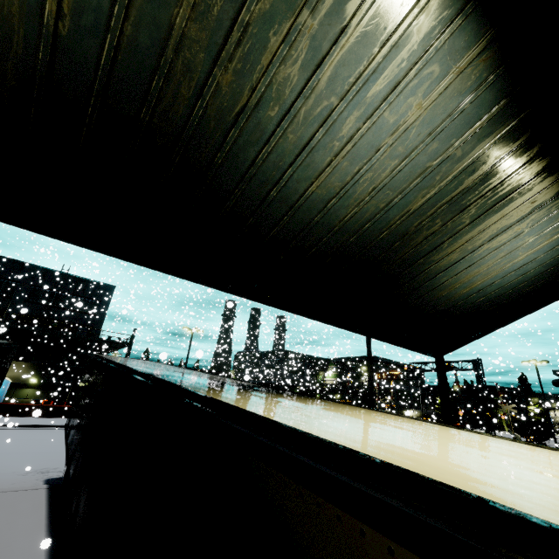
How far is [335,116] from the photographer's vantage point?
366cm

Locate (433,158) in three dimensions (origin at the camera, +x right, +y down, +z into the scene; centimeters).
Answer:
(240, -189, 436)

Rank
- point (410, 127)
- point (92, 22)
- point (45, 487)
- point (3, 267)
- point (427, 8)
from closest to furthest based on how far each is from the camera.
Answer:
point (92, 22), point (427, 8), point (410, 127), point (45, 487), point (3, 267)

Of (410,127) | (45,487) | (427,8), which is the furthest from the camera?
(45,487)

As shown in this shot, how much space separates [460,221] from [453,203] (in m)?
0.60

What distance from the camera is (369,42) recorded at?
3.13 m

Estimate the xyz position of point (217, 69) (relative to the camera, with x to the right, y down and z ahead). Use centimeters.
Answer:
(-69, -232, 309)

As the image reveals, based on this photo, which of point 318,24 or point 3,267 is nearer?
point 318,24

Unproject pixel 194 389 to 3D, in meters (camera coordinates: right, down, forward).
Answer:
(-0.97, 1.24, 3.17)

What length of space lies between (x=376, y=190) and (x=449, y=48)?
6.17ft

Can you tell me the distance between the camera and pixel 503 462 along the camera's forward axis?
5.33 feet

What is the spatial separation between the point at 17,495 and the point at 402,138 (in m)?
13.2

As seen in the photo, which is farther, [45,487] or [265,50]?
[45,487]

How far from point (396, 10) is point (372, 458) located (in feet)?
13.5

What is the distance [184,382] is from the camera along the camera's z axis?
3967mm

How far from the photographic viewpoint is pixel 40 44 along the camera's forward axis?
2729 millimetres

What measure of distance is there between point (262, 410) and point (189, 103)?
343cm

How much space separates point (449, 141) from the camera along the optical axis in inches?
165

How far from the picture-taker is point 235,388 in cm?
427

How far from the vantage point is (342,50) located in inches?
124

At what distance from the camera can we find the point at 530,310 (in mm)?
9148

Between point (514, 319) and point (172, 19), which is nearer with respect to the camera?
point (172, 19)

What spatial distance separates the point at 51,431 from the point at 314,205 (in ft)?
82.4
